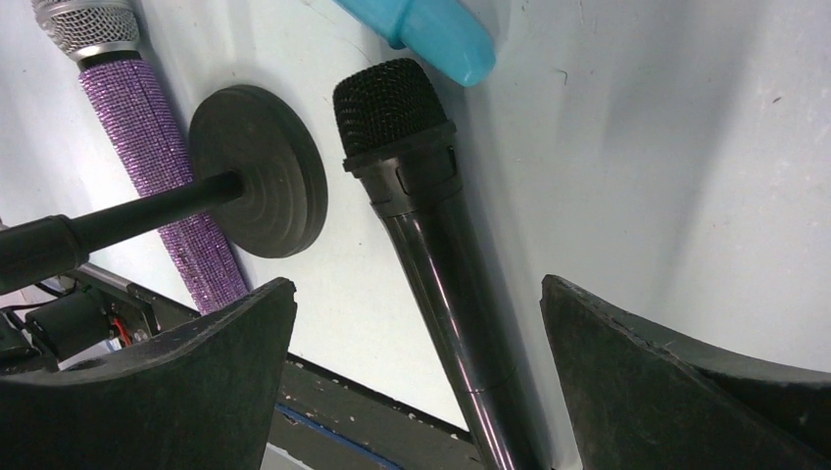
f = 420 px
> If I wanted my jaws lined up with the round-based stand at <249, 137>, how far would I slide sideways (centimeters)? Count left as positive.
9.6
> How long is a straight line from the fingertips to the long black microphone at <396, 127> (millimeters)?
61
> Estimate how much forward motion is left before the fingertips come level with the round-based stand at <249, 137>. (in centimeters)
11.3
